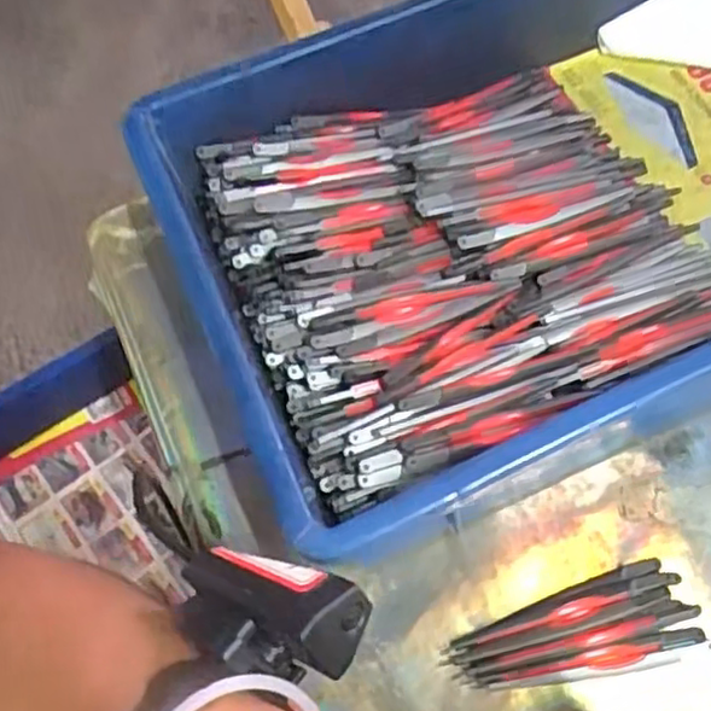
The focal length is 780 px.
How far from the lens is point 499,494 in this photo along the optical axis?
1.207 feet

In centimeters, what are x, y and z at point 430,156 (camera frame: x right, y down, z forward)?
(4.3, -10.5, 43.7)

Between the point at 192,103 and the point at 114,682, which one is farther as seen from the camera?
the point at 192,103

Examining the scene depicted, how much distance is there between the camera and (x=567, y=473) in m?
0.37

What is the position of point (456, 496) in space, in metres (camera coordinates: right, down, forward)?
(0.041, 0.058, 0.308)

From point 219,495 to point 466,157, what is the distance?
22.2cm

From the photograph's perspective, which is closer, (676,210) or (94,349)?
(676,210)

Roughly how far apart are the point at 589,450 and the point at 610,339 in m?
0.06

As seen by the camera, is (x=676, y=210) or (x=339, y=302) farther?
(x=676, y=210)

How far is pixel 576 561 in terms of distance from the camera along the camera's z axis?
0.35m

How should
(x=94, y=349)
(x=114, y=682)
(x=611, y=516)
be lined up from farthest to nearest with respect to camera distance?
(x=94, y=349)
(x=611, y=516)
(x=114, y=682)

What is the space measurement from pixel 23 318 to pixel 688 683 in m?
1.16

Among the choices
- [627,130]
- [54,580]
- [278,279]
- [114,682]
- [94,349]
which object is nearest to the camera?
[114,682]

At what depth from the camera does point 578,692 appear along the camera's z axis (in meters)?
0.32

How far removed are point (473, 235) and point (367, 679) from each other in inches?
8.83

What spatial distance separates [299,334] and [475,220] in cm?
11.0

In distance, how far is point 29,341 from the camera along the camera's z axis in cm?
125.2

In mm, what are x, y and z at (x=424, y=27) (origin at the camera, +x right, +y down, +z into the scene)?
(42, -180, 463)

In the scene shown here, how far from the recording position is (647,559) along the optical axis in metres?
0.34

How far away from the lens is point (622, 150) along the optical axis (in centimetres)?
46.4

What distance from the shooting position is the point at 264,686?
261 millimetres

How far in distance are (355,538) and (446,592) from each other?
7.6 centimetres

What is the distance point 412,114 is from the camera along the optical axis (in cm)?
49.6
